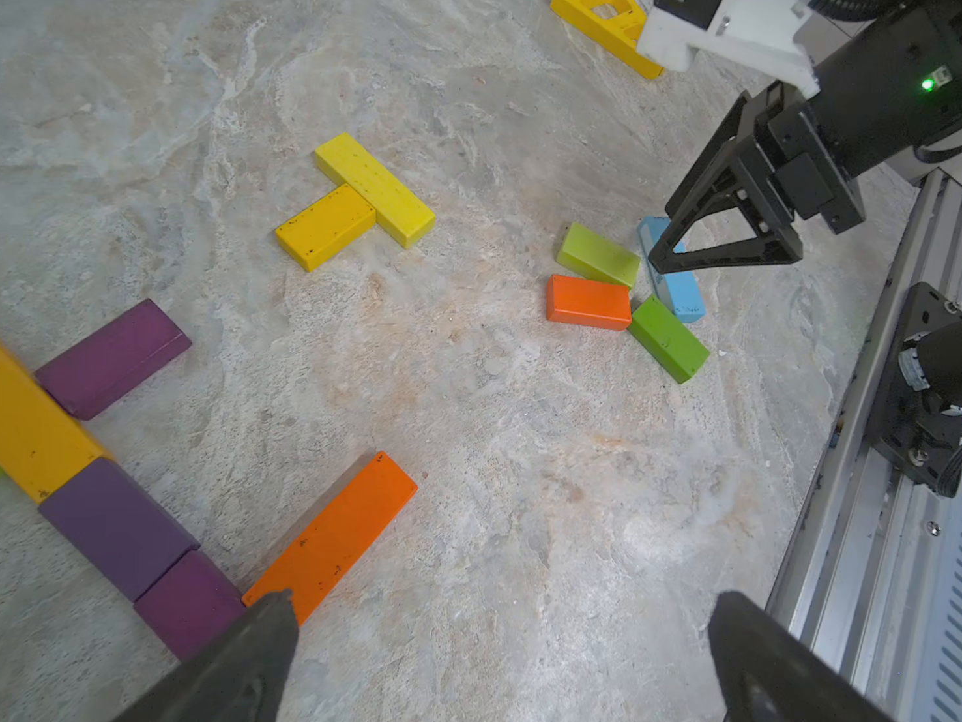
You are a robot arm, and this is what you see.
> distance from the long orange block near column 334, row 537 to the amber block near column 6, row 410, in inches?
6.2 inches
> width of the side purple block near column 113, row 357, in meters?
0.032 meters
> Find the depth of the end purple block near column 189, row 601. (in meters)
0.192 meters
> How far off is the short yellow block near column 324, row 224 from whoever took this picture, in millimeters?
278 millimeters
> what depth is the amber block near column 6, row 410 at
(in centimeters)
20.0 centimeters
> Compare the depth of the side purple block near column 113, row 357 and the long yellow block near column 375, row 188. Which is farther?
the long yellow block
